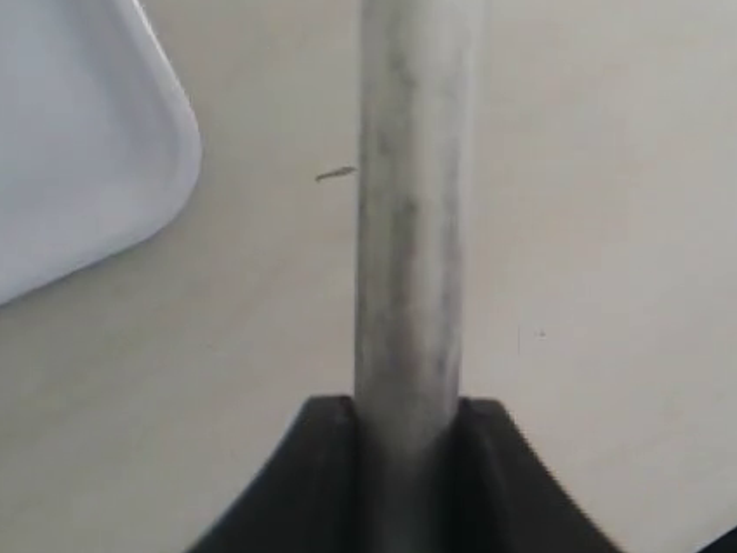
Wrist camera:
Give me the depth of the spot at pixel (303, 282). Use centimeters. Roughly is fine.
Maybe 29 cm.
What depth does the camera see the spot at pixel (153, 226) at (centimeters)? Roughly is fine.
It's about 27 cm away.
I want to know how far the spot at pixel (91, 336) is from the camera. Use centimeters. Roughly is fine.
I'd estimate 28 cm.
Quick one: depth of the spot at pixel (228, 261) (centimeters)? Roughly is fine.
Estimated at 28 cm.
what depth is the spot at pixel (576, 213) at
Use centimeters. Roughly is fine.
30 cm, roughly.
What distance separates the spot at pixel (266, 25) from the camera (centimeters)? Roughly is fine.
I'd say 26 cm.
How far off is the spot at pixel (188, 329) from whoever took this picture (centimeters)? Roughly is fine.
The spot at pixel (188, 329) sits about 28 cm away.
